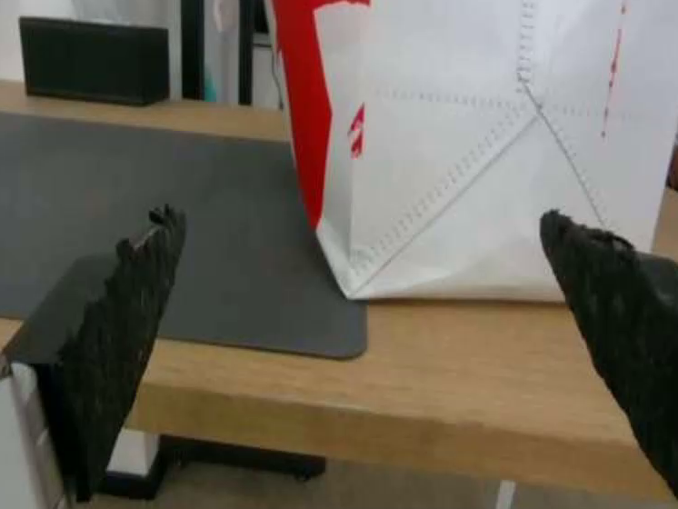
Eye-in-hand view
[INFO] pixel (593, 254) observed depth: 10.6 cm
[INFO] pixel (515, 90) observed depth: 23.2 cm
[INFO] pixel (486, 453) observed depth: 18.9 cm
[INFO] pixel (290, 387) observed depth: 19.6 cm
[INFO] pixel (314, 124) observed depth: 25.3 cm
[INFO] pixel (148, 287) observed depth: 10.7 cm
